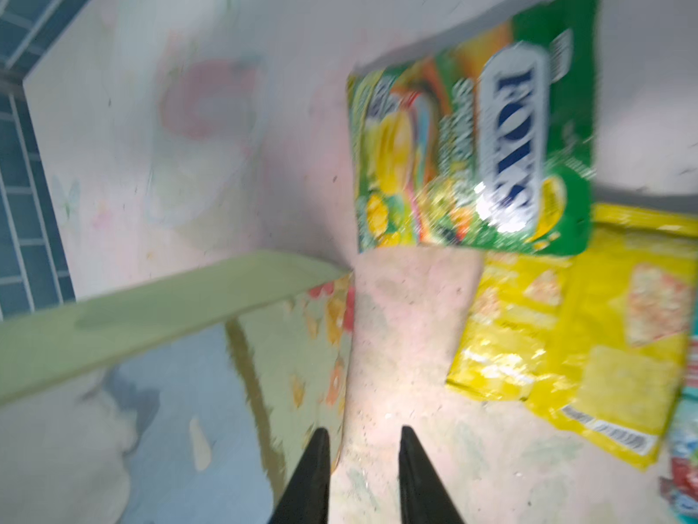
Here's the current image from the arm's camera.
A string stretched from the spot at pixel (277, 210) to the spot at pixel (440, 87) would measure 19 cm.
From the look of it, the spot at pixel (285, 374) is 19 cm from the camera.
Between the spot at pixel (61, 280) and the spot at pixel (584, 438), the one lying at greater depth is the spot at pixel (61, 280).
The image puts the spot at pixel (468, 390) at a depth of 21 cm.
The straight-line distance between the spot at pixel (266, 225) and the spot at pixel (468, 390) is 24 cm.
